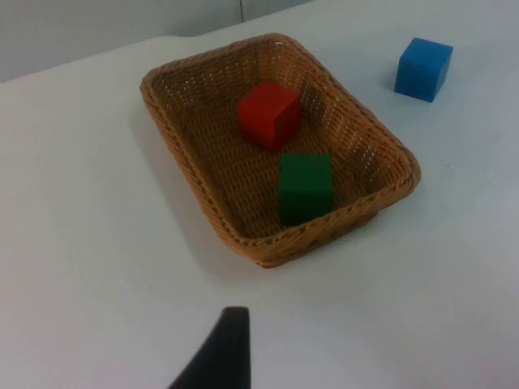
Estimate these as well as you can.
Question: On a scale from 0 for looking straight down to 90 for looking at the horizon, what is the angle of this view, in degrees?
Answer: 41

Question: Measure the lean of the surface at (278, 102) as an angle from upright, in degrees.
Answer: 89

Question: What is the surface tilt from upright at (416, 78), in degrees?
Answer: 1

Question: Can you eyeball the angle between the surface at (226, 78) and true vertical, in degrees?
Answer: 14

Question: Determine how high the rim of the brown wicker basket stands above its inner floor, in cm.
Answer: 5.6

